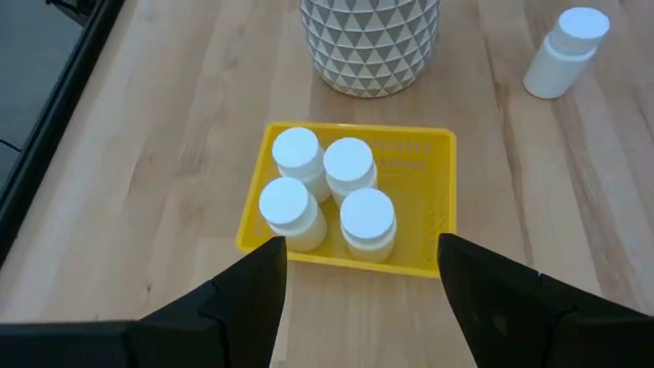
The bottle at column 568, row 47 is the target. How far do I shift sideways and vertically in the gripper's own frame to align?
It's 0.183 m to the right and 0.073 m up in the gripper's frame.
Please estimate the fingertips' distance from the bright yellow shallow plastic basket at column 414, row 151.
Something like 0.183 m.
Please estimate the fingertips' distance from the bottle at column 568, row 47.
Something like 0.276 m.
